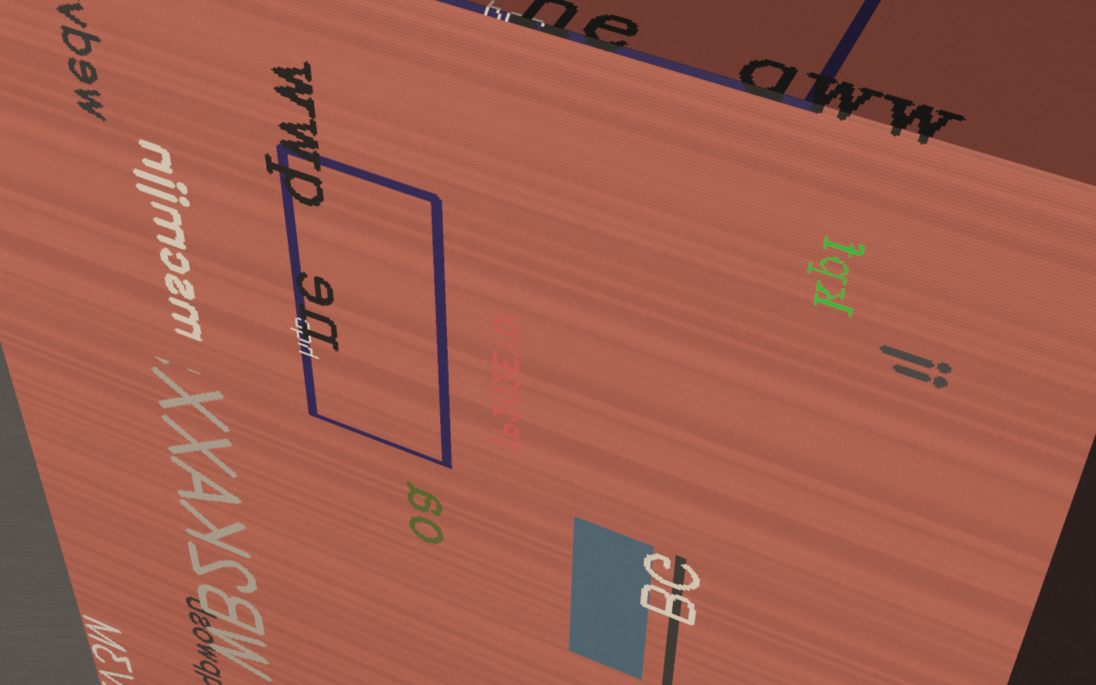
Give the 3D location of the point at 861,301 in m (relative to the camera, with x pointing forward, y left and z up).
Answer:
(0.240, -0.042, 0.005)

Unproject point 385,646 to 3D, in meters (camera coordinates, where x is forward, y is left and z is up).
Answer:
(0.358, 0.033, -0.061)

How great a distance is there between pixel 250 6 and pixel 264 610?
15.6cm

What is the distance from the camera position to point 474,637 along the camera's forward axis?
34.1 cm

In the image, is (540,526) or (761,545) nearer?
(761,545)

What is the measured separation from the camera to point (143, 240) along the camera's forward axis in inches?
11.96

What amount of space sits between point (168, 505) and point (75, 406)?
28 millimetres

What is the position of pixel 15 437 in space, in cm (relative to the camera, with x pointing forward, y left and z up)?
(56.3, 16.8, -3.0)

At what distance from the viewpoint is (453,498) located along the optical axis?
1.029ft

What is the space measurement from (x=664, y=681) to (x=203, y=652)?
122mm

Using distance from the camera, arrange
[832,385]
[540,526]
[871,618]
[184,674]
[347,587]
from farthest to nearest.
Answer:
[184,674], [347,587], [540,526], [871,618], [832,385]

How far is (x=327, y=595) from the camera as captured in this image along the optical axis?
13.98 inches

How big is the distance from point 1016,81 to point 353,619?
18.6 centimetres

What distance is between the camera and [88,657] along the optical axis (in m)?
0.51

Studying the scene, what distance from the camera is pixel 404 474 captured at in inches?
12.41

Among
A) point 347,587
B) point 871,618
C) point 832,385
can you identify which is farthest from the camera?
point 347,587

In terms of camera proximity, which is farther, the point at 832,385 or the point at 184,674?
the point at 184,674

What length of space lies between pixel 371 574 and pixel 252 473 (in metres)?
0.03

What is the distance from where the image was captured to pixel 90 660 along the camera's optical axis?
50.5 centimetres

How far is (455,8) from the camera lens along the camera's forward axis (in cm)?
23.8

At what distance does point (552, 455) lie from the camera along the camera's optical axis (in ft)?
0.96

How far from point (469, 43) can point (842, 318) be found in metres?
0.06

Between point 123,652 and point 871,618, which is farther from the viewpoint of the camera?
point 123,652
